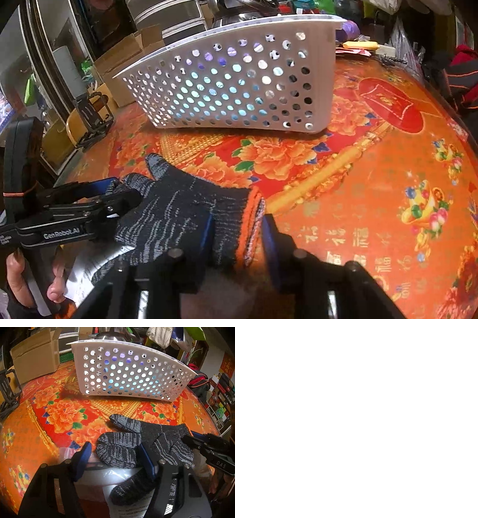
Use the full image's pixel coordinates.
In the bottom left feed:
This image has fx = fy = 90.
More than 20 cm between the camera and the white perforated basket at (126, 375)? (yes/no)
No.
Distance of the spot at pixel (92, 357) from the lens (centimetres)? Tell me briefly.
I'd say 11.4 cm.
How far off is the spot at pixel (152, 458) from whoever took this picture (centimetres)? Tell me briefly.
I'd estimate 7.8 cm.
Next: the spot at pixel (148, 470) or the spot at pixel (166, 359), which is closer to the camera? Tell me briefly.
Pretty sure it's the spot at pixel (148, 470).
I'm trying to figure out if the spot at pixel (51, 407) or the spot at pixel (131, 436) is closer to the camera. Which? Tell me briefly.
It's the spot at pixel (131, 436).
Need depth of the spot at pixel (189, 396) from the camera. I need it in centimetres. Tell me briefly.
Its depth is about 31.8 cm.
